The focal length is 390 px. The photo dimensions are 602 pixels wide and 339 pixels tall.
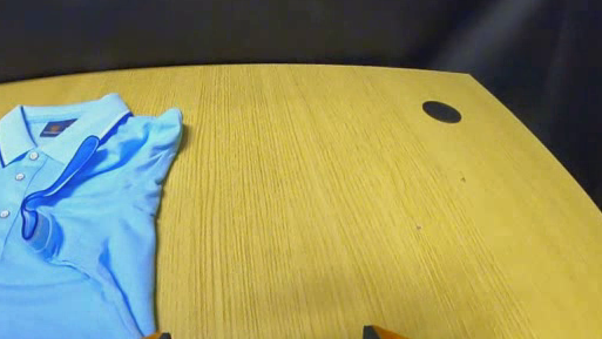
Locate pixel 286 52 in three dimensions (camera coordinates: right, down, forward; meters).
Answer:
(-0.018, -0.194, 0.523)

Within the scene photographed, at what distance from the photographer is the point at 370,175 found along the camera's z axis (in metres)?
0.362

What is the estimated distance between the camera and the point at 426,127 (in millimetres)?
441

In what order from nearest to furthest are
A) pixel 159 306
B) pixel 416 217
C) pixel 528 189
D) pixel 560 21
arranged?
pixel 159 306 < pixel 416 217 < pixel 528 189 < pixel 560 21

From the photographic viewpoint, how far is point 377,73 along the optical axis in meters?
0.548

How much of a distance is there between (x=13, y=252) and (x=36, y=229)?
1.64 inches

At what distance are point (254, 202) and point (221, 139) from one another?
0.341 feet

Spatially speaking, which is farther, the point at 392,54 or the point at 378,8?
the point at 392,54

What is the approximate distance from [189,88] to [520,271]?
0.440 metres

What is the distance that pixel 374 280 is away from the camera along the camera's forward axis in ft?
0.876

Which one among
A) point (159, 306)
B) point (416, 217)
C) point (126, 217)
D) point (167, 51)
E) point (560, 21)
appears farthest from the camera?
point (560, 21)

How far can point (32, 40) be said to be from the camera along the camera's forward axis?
40.2 cm

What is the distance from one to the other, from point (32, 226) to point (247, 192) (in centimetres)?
18.4

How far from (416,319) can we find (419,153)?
0.710 feet

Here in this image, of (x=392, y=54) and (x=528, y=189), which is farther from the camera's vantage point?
(x=392, y=54)

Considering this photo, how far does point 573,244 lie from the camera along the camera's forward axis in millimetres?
311

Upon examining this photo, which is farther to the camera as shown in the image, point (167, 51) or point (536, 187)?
point (167, 51)

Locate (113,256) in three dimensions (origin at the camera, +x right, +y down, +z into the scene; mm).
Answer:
(-137, 72, 245)

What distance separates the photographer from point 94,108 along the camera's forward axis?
14.94 inches

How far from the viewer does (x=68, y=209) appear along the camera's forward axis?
0.274 m

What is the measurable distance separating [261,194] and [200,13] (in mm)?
303

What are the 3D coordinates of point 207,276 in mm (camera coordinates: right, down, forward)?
(-67, 87, 254)

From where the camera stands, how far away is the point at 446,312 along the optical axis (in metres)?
0.248
